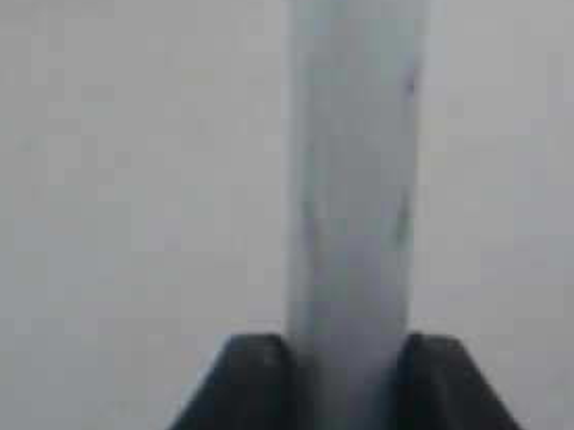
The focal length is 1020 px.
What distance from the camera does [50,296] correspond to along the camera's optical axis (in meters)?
0.254

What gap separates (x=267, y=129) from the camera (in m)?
0.246

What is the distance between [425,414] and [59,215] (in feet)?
0.541

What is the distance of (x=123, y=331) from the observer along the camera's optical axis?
10.16 inches

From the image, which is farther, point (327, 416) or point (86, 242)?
point (86, 242)

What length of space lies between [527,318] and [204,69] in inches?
4.14

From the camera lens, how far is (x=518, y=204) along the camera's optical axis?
256mm

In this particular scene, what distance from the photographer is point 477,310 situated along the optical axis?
0.866 ft

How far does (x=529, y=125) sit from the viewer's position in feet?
0.822

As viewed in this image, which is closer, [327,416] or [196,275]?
[327,416]

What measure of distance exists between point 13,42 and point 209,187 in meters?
0.056

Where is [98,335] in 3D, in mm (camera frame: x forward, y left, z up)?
(258, 46, -29)

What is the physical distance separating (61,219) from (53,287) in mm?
17

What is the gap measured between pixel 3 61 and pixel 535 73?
0.126 meters

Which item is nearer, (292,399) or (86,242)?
(292,399)

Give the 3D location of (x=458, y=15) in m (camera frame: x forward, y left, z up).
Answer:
(0.241, -0.041, 0.048)

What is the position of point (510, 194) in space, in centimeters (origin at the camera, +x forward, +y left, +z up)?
(25.5, -5.6, 0.5)

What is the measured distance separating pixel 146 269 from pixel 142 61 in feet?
0.168

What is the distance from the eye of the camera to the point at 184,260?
0.254 m

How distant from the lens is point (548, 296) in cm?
26.4

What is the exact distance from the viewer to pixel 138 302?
25.6cm
